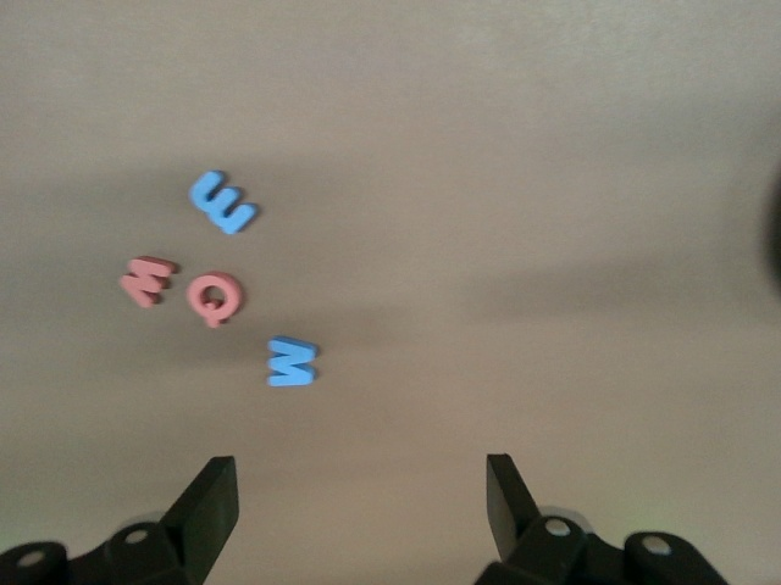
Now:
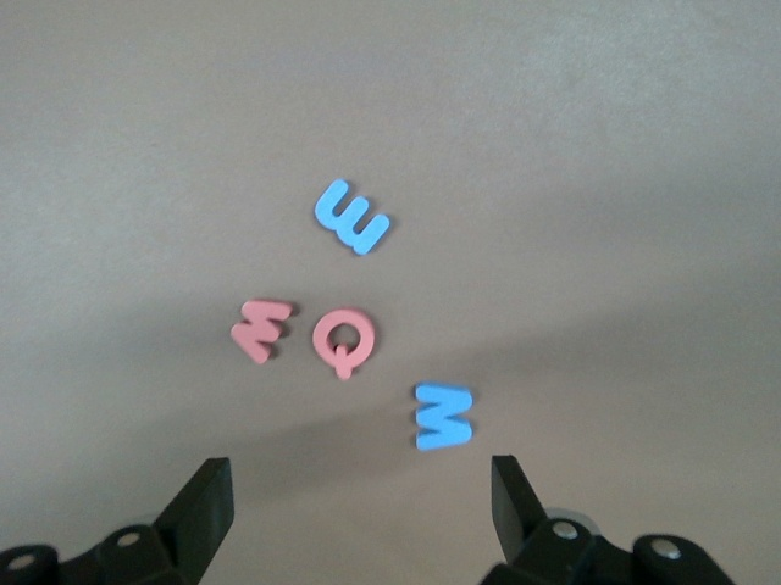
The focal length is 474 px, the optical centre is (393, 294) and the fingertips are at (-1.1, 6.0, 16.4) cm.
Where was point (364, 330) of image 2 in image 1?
[230, 292]
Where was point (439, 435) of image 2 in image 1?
[287, 377]
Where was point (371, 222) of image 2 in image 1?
[239, 209]
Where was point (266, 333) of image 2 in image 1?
[149, 285]
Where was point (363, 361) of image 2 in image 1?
[228, 315]
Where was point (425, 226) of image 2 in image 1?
[287, 214]
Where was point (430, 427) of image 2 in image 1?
[280, 370]
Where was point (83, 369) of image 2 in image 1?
out of view
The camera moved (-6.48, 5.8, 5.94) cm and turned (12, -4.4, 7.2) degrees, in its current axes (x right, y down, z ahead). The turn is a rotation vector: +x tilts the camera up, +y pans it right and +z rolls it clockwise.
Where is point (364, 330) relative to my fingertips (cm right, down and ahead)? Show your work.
Same point in image 1: (230, 292)
Lens distortion: small
With the camera's turn undone = (230, 292) rotated by (-12, 4.4, -7.2) degrees = (273, 410)
Shift in x = 273 - 364 = -91 px
Pixels from centre = 273 - 393 = -120 px
Depth = (focal length · move right - pixels from centre · move ahead) / shift = (474 · (-6.48) - (-120) · 5.94) / (-91) = (-3071.52 - (-712.8)) / (-91) = -2358.72 / (-91) = 25.9 cm
Right of the camera = (x - centre x) · depth / focal length = (364 - 393) · 25.9 / 474 = -1.6 cm
Down from the camera = (y - centre y) · depth / focal length = (330 - 294) · 25.9 / 474 = 2.0 cm
From the fingertips = (right, down, depth) - fingertips = (-1.6, 2.0, 25.9) - (-1.1, 6.0, 16.4) = (-0.5, -4.0, 9.5) cm
Between the fingers? no
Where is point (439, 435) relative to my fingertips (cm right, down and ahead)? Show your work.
Same point in image 1: (287, 377)
Lens distortion: small
With the camera's turn undone = (287, 377) rotated by (-12, 4.4, -7.2) degrees = (337, 494)
Shift in x = 337 - 439 = -102 px
Pixels from centre = 337 - 393 = -56 px
Depth = (focal length · move right - pixels from centre · move ahead) / shift = (474 · (-6.48) - (-56) · 5.94) / (-102) = (-3071.52 - (-332.64)) / (-102) = -2738.88 / (-102) = 26.9 cm
Right of the camera = (x - centre x) · depth / focal length = (439 - 393) · 26.9 / 474 = 2.6 cm
Down from the camera = (y - centre y) · depth / focal length = (435 - 294) · 26.9 / 474 = 8.0 cm
From the fingertips = (right, down, depth) - fingertips = (2.6, 8.0, 26.9) - (-1.1, 6.0, 16.4) = (3.7, 2.0, 10.5) cm
Between the fingers? no
